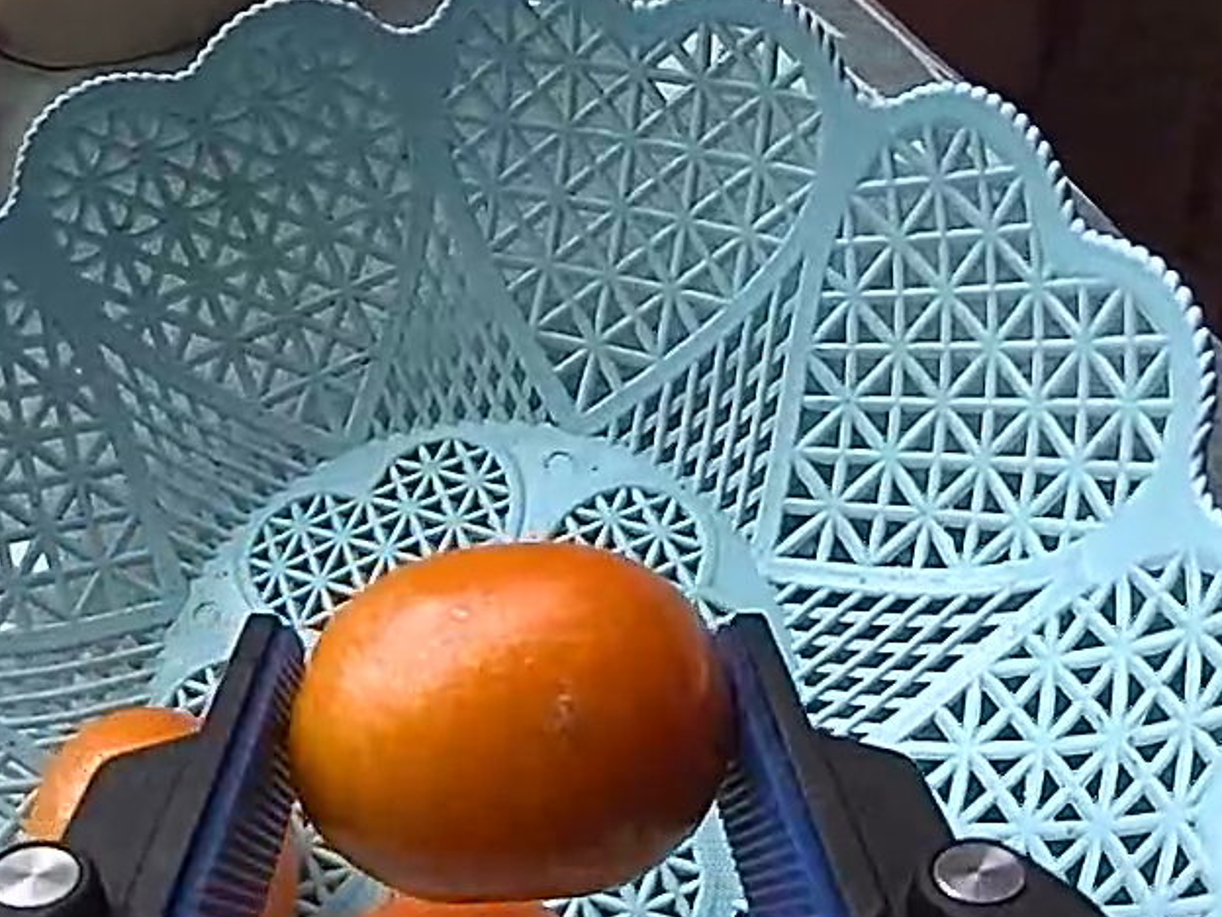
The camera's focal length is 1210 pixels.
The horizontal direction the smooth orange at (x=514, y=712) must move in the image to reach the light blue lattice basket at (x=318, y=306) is left.
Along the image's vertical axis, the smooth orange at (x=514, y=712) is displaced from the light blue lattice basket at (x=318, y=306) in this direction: down.
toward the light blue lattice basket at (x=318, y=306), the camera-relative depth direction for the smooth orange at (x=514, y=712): farther
